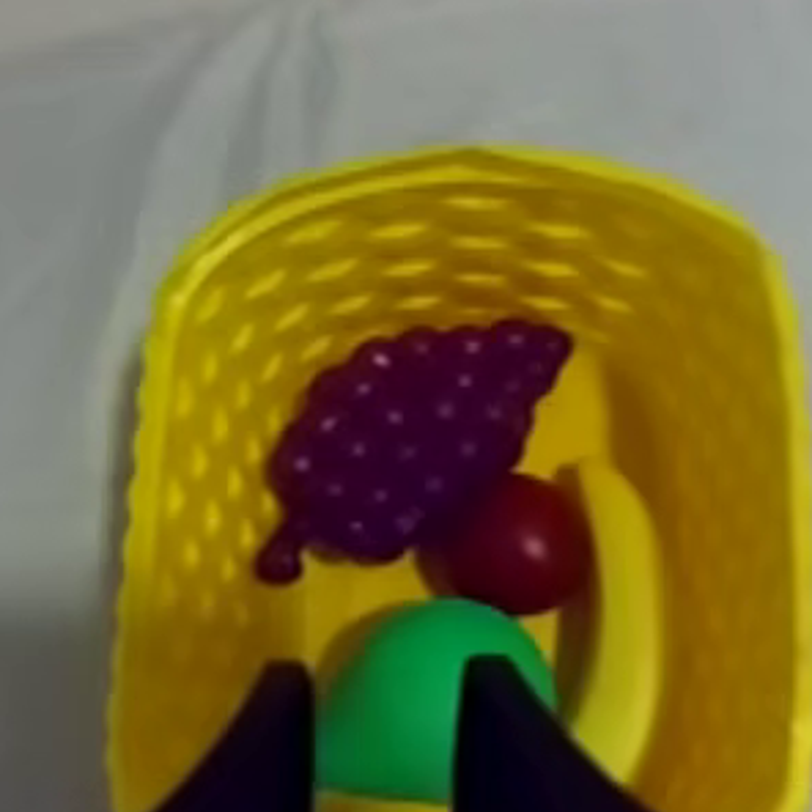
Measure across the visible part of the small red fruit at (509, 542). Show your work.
Physical span ~ 4.4 cm
Edges: (473, 506), (566, 599)
Apparent span = sqrt((566 - 473)**2 + (599 - 506)**2) = 132 px
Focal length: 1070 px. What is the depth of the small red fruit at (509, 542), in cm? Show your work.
Distance from the camera = focal length * physical span / apparent span = 1070 * 4.4 / 132 = 35.7 cm
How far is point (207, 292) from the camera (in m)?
0.333
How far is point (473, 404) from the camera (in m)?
0.370
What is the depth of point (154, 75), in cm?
49.3
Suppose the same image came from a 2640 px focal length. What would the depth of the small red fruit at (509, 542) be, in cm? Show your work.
Distance from the camera = focal length * physical span / apparent span = 2640 * 4.4 / 132 = 88.0 cm
